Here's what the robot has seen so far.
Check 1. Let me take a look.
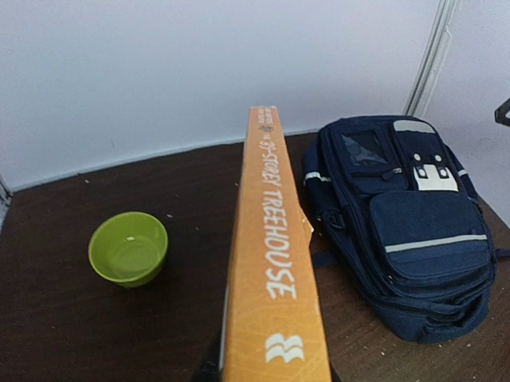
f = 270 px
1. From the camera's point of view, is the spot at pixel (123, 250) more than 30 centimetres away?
Yes
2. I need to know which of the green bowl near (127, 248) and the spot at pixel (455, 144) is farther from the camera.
The spot at pixel (455, 144)
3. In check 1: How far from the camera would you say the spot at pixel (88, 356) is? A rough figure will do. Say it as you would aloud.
Twenty-five centimetres
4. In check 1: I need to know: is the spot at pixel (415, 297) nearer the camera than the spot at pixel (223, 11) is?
Yes
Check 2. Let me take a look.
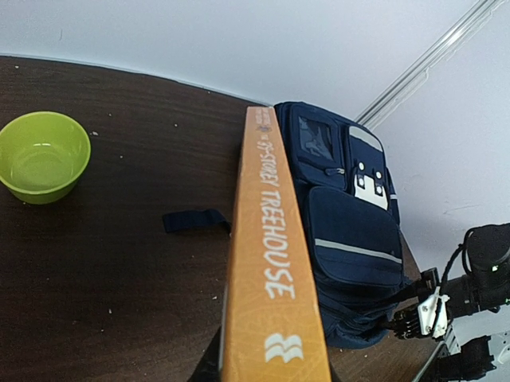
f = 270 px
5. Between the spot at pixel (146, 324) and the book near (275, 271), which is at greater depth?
The spot at pixel (146, 324)
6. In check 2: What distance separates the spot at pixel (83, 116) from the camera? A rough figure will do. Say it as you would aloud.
Thirty-two centimetres
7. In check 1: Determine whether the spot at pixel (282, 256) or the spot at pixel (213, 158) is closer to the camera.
The spot at pixel (282, 256)
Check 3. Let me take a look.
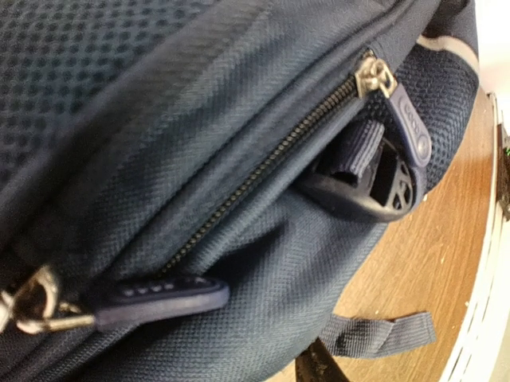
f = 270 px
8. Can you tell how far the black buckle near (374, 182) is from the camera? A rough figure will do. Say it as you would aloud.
Seven centimetres
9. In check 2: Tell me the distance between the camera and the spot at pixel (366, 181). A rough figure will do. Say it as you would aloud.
Fifty-one centimetres
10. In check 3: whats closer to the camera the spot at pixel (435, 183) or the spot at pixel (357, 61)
The spot at pixel (357, 61)
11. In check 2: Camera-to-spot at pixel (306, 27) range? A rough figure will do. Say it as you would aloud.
Fifty centimetres
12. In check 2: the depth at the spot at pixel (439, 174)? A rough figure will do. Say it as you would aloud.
Sixty-eight centimetres
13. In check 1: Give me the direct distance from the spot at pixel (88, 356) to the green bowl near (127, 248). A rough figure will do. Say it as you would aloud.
Seventeen centimetres
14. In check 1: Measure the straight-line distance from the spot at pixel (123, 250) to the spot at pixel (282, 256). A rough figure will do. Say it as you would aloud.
Thirty-six centimetres
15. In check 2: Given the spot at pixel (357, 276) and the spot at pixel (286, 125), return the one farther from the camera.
The spot at pixel (286, 125)
